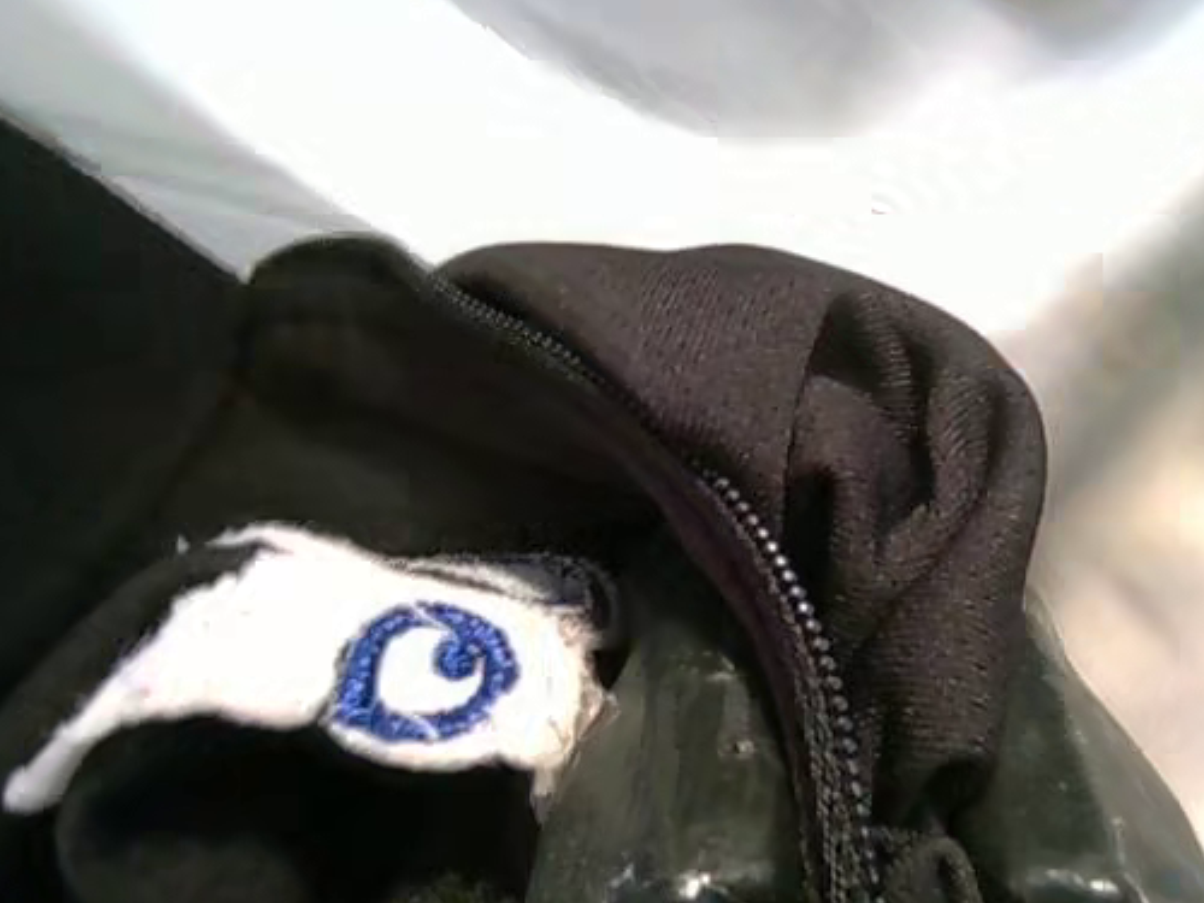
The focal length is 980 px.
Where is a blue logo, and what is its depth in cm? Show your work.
Position in the image: (473, 646)
Edge pixels: (340, 668), (515, 676)
Span in the image = √((515 - 340)² + (676 - 668)²) = 175 px
Physical span ≈ 1.3 cm
Distance from the camera = focal length · physical span / span in the image = 980 · 1.3 / 175 = 7.3 cm
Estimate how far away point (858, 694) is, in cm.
6.6
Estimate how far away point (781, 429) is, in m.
0.07
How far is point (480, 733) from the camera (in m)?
0.07
